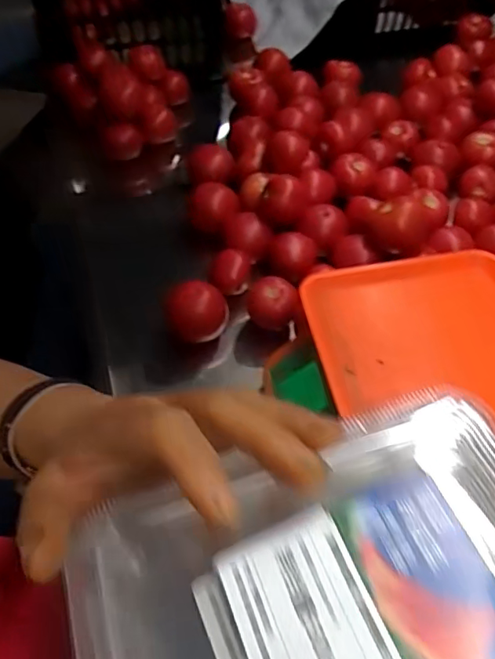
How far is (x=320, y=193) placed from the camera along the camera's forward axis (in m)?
0.769

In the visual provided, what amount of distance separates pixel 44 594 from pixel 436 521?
183 mm

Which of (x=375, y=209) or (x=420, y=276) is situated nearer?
(x=420, y=276)

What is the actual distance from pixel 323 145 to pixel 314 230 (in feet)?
0.549

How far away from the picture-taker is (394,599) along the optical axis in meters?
0.167

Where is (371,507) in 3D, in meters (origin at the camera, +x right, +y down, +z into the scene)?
(0.041, 0.058, 0.179)

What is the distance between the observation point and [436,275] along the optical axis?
550 mm

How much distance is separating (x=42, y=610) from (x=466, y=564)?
0.615ft

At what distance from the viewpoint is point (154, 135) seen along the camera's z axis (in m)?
0.868

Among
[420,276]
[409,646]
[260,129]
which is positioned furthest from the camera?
[260,129]

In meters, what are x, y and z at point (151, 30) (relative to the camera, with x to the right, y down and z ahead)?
(-0.176, -0.548, 0.964)

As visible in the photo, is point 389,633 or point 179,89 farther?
point 179,89

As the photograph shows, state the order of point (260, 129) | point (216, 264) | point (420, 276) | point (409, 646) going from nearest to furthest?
1. point (409, 646)
2. point (420, 276)
3. point (216, 264)
4. point (260, 129)

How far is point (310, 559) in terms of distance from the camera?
17.2 cm

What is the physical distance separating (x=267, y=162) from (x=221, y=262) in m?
0.224

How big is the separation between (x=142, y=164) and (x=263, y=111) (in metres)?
0.223

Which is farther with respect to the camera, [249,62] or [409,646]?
[249,62]

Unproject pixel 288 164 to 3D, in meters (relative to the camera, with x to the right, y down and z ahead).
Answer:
(0.058, -0.235, 0.751)

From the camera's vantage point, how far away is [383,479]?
182mm

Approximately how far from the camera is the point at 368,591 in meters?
0.168

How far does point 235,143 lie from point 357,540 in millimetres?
741

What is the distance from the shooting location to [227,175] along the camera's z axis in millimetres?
788

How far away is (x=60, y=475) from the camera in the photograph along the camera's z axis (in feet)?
0.733
